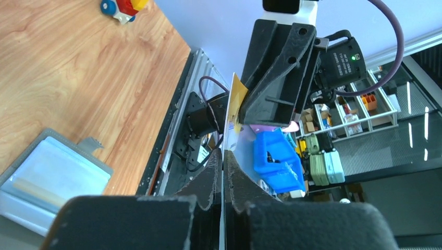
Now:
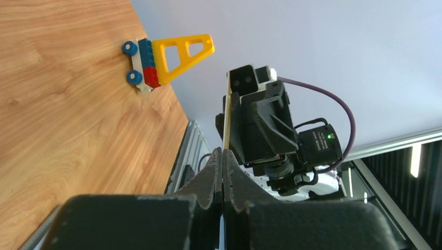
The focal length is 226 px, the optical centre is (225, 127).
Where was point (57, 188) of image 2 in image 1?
[40, 115]
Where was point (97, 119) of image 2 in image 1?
[72, 53]
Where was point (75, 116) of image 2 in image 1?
[45, 52]
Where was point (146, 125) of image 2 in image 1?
[135, 56]
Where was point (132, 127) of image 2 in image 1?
[117, 59]
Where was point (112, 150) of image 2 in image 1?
[95, 81]
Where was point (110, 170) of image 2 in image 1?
[96, 99]
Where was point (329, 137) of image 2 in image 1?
moved
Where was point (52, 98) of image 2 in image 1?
[13, 36]
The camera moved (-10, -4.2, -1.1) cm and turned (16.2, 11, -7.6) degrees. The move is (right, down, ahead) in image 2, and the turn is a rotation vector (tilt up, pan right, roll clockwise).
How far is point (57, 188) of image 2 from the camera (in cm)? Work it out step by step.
Match in image 1: (40, 115)
Lens distortion: small
With the camera's turn undone = (40, 115) rotated by (-16.2, -11, 7.6) degrees = (-50, 151)
Shift in x = -50 - 57 = -107 px
Pixels from centre = -50 - 225 = -275 px
Depth = (focal length * move right - pixels from centre * move ahead) / shift = (226 * (-10) - (-275) * (-1.1)) / (-107) = (-2260 - 302.5) / (-107) = -2562.5 / (-107) = 23.9 cm
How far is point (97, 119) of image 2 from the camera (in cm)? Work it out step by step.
Match in image 1: (72, 53)
Lens distortion: small
With the camera's turn undone = (72, 53) rotated by (-16.2, -11, 7.6) degrees = (21, 89)
Shift in x = 21 - 97 = -76 px
Pixels from centre = 21 - 225 = -204 px
Depth = (focal length * move right - pixels from centre * move ahead) / shift = (226 * (-10) - (-204) * (-1.1)) / (-76) = (-2260 - 224.4) / (-76) = -2484.4 / (-76) = 32.7 cm
